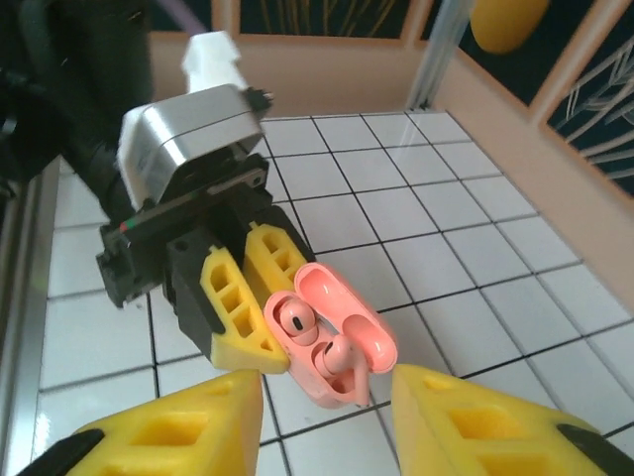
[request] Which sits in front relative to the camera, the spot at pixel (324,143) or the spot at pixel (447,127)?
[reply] spot at pixel (324,143)
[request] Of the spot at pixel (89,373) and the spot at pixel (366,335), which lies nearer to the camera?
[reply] spot at pixel (366,335)
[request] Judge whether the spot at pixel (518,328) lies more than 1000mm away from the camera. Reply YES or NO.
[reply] NO
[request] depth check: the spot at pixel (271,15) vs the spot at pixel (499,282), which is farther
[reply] spot at pixel (271,15)
